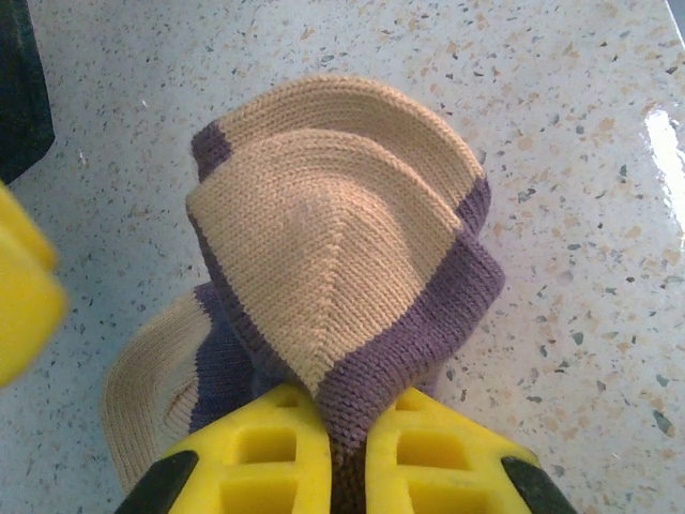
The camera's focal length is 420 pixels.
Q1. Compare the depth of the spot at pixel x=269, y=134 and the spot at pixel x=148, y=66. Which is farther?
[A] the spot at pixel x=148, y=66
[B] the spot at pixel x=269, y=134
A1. [A]

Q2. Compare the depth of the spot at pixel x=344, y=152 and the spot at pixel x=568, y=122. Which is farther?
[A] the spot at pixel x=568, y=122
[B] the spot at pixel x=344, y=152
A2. [A]

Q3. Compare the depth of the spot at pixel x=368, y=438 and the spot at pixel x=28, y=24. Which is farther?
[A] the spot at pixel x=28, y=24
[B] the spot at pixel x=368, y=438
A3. [A]

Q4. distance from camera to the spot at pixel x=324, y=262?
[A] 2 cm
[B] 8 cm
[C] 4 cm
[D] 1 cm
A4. [B]

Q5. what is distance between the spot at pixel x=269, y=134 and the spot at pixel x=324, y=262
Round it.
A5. 3 cm.

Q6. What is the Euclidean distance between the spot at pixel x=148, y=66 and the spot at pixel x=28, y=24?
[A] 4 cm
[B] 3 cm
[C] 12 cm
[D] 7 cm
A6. [C]

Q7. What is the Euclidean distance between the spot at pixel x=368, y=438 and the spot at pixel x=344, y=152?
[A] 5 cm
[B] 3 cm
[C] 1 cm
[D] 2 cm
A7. [A]

